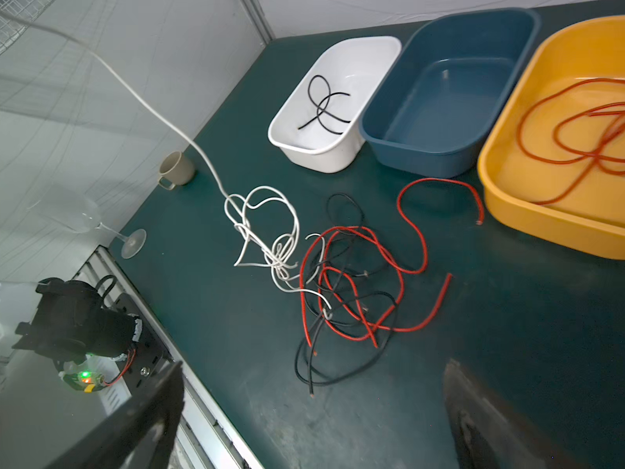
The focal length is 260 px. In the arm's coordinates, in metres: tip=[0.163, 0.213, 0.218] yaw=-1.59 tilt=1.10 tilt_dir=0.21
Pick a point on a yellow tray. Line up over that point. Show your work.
Yellow tray: pixel (575, 231)
Going straight down, the gripper lands at: (402, 397)
Offset right in the picture: about 0.171 m
Offset up in the picture: about 0.106 m
Picture right, in the arm's axes = (cos(yaw), sin(yaw)) = (cos(-1.59), sin(-1.59)) = (-0.019, -1.000)
Picture up, in the arm's axes = (-sin(yaw), cos(yaw)) = (1.000, -0.019)
Move = offset right * picture right + offset up * picture up = 0.171 * (-0.019, -1.000) + 0.106 * (1.000, -0.019) = (0.103, -0.173) m
Target = tip + move = (0.163, 0.213) + (0.103, -0.173) = (0.266, 0.040) m
Distance to move = sqrt(0.103^2 + (-0.173)^2) = 0.201 m
Already lined up (within 0.02 m)? 0.201 >= 0.02, so no
